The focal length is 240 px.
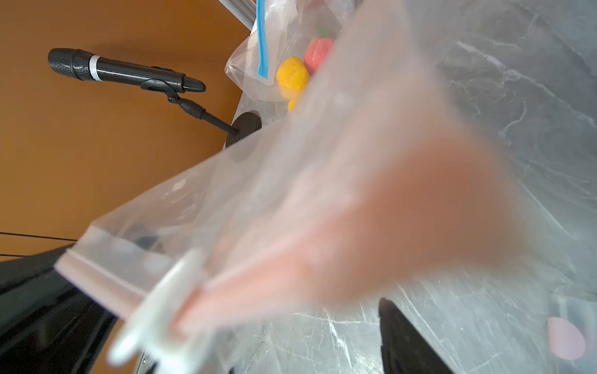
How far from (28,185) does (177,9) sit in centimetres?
43.8

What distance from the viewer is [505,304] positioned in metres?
0.228

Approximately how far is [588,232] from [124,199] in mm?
701

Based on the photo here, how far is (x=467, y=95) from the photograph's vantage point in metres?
0.289

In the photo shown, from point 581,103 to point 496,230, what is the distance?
13.2 cm

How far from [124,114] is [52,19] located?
171 mm

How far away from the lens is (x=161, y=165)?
571 mm

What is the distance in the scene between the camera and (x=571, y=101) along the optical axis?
9.02 inches

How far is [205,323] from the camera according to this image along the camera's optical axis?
0.085m

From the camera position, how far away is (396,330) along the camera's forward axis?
80mm

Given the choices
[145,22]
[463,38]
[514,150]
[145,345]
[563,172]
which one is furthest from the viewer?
[145,22]

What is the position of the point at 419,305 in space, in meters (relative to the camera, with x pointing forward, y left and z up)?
(0.271, -0.132, -0.120)

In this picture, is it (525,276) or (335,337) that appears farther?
(335,337)

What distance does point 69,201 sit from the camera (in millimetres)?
470

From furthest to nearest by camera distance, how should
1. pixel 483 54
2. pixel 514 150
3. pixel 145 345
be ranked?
pixel 483 54 > pixel 514 150 > pixel 145 345

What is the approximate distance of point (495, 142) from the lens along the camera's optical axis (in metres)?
0.260

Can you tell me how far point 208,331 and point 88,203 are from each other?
0.562 meters

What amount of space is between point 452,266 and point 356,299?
0.389 feet

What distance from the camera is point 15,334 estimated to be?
0.237ft

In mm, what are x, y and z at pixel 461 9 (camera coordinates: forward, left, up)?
(320, -220, 224)

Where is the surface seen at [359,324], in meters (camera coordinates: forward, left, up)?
(0.307, -0.075, -0.156)

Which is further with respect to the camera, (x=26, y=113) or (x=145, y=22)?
(x=145, y=22)

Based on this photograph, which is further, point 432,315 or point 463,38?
point 463,38
